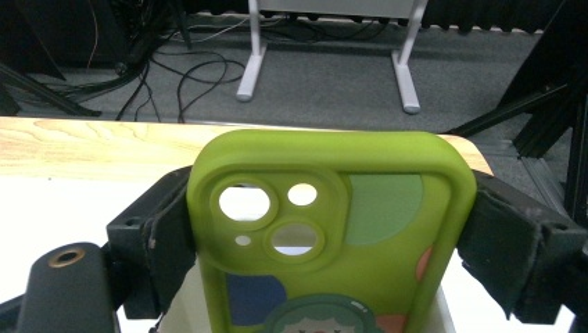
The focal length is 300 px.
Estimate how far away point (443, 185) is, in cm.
7.8
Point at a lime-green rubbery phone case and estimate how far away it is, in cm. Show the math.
Pixel: (329, 211)
Edges: (193, 231), (459, 231)
Span in pixels = 459 − 193 = 266 px
Actual span ≈ 7.3 cm
Depth = focal length × actual span / span in pixels = 300 × 7.3 / 266 = 8.2 cm
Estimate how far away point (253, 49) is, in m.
1.55
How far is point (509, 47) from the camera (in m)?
1.78
